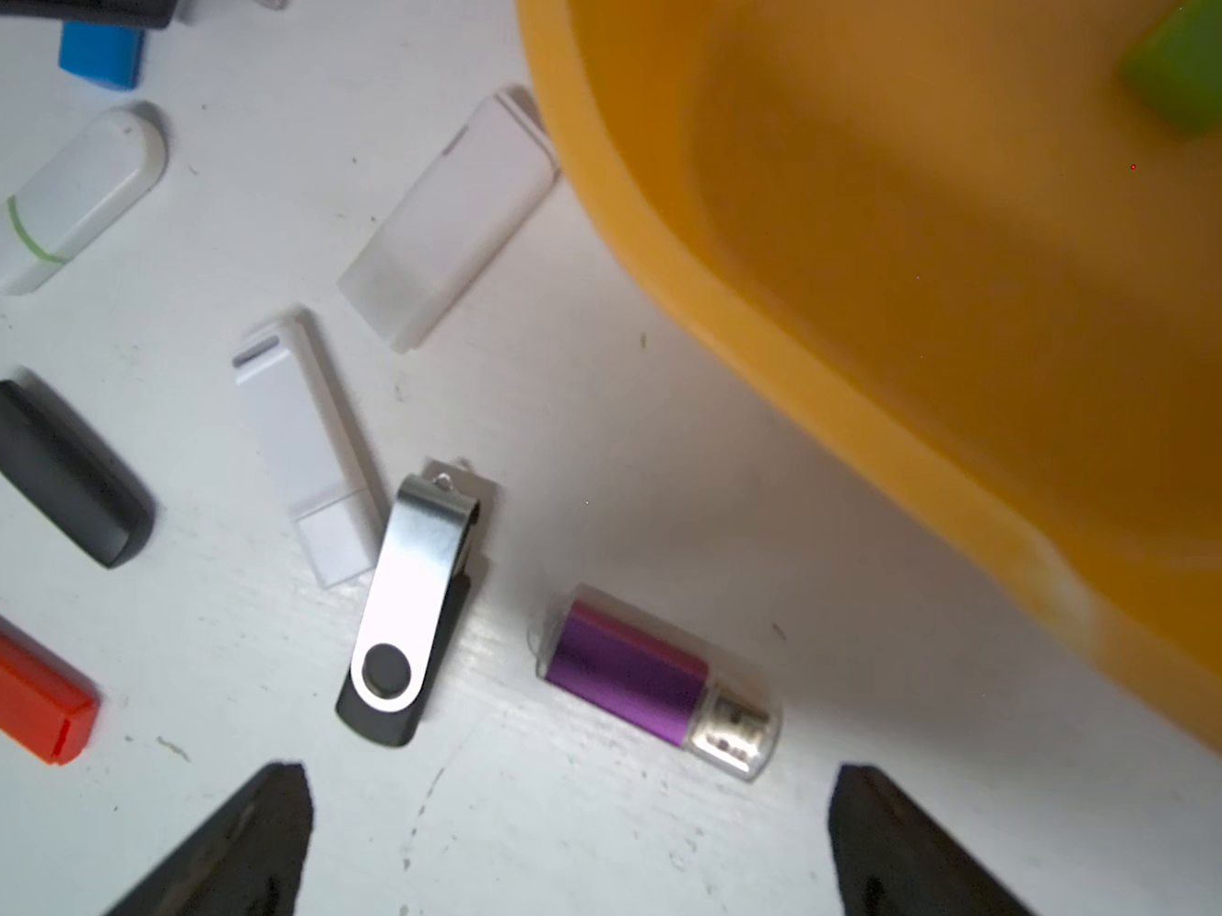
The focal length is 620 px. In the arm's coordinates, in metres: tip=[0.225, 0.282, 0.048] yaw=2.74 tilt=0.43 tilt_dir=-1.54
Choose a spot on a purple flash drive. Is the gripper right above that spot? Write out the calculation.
Purple flash drive: pixel (609, 663)
Where the gripper would land: (585, 696)
Error right in the picture ~ 0.006 m
Error up in the picture ~ 0.007 m
Picture right, in the arm's axes = (cos(yaw), sin(yaw)) = (cos(2.74), sin(2.74)) = (-0.920, 0.391)
Picture up, in the arm's axes = (-sin(yaw), cos(yaw)) = (-0.391, -0.920)
Move = error right * picture right + error up * picture up = 0.006 * (-0.920, 0.391) + 0.007 * (-0.391, -0.920) = (-0.008, -0.004) m
Target = tip + move = (0.225, 0.282) + (-0.008, -0.004) = (0.217, 0.278) m
Distance to move = sqrt((-0.008)**2 + (-0.004)**2) = 0.009 m
Lined up (within 0.02 m)? 0.009 < 0.02, so yes
